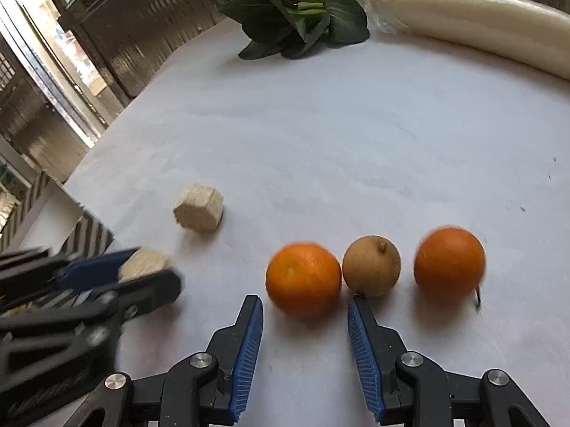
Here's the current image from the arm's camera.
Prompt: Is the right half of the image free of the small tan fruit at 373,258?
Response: no

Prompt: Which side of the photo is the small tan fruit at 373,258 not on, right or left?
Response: left

